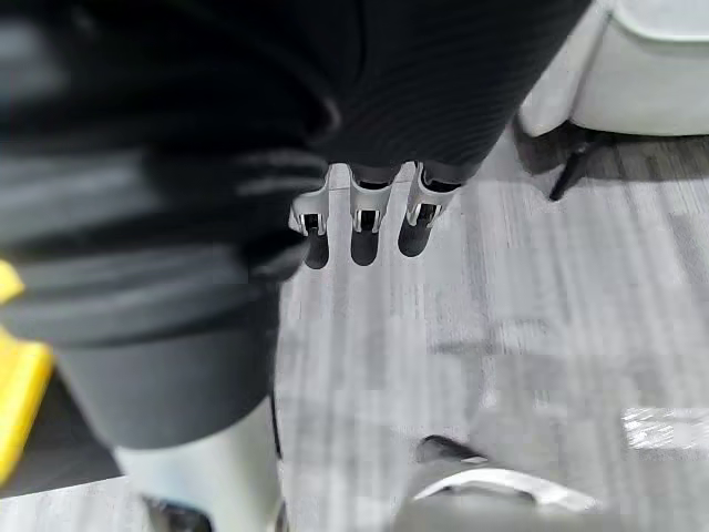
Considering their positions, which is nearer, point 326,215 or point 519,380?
point 326,215

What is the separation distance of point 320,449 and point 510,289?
1.386 ft

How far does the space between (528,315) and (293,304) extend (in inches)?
16.82

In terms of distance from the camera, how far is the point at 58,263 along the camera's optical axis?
42 millimetres

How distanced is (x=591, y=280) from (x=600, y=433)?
0.775ft

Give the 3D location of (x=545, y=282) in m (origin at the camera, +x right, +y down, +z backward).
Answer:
(0.342, 0.006, -0.571)

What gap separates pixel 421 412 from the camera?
0.542 m

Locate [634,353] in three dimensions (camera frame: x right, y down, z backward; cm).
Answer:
(43.7, 11.3, -50.2)

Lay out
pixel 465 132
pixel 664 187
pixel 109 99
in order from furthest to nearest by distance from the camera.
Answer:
pixel 664 187 > pixel 465 132 > pixel 109 99

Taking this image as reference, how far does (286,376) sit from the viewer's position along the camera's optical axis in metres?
0.620

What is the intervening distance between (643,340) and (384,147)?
2.076 feet

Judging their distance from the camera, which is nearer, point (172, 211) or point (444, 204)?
point (172, 211)

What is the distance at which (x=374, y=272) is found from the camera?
656mm

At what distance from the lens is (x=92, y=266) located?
43 mm

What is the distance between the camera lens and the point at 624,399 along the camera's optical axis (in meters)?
0.484

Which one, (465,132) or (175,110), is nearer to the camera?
(175,110)

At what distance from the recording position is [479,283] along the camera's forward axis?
23.56 inches

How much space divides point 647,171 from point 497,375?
0.468 m

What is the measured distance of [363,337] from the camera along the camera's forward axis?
0.612 metres

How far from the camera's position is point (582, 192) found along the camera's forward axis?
61.6 centimetres

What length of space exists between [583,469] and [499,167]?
535 mm

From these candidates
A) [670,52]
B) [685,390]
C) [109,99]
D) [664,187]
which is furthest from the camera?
[664,187]

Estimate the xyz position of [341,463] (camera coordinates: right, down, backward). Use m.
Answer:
(-0.006, 0.301, -0.544)
